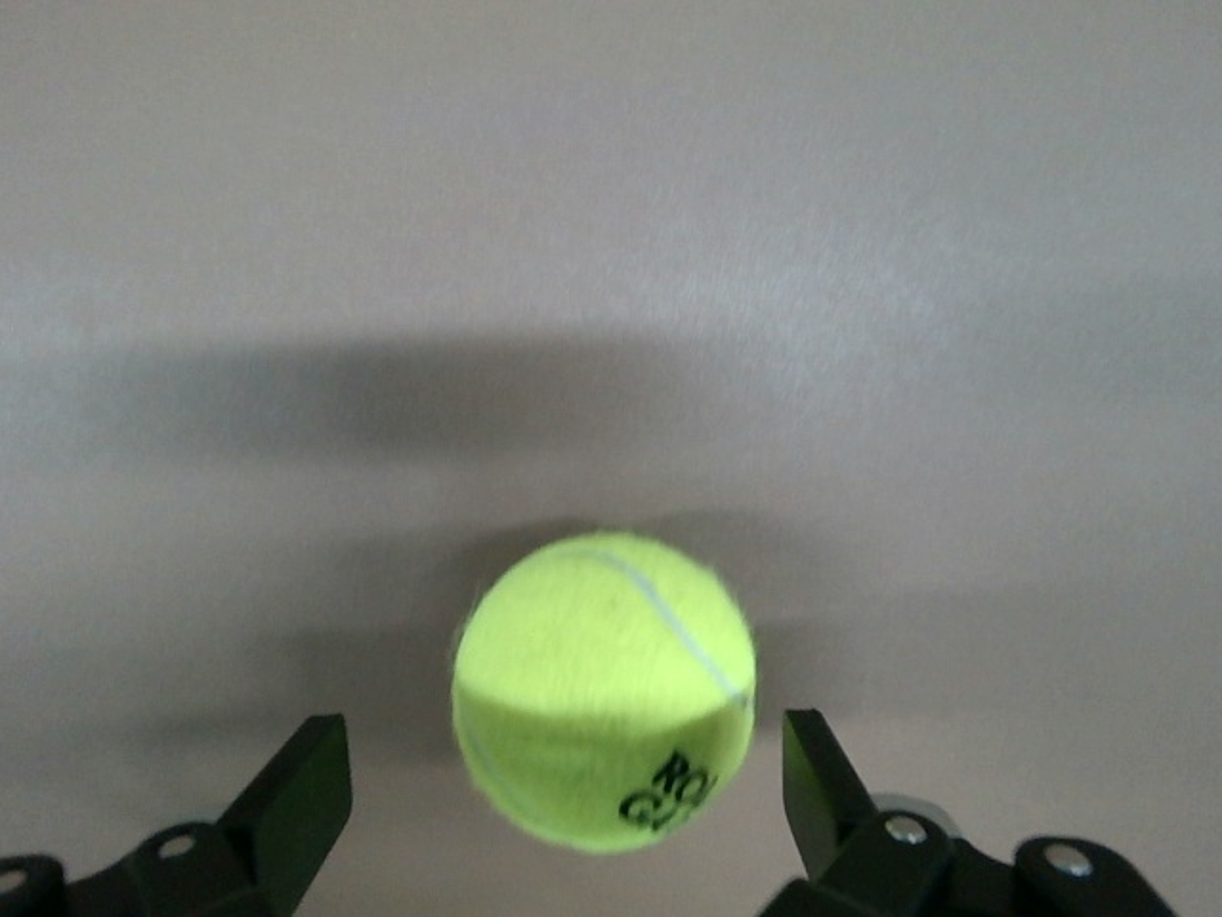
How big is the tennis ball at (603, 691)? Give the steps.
Physical span ~ 6.9 cm
Edge pixels: (603, 533), (603, 853)
Span in pixels = 853 - 533 = 320 px
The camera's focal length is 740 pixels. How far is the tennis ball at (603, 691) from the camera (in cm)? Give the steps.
Depth = focal length * physical span / span in pixels = 740 * 6.9 / 320 = 16.0 cm
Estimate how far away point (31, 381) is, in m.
0.19
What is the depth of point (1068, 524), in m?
0.20
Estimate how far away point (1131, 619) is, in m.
0.20
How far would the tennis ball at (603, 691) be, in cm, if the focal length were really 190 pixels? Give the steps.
Depth = focal length * physical span / span in pixels = 190 * 6.9 / 320 = 4.1 cm
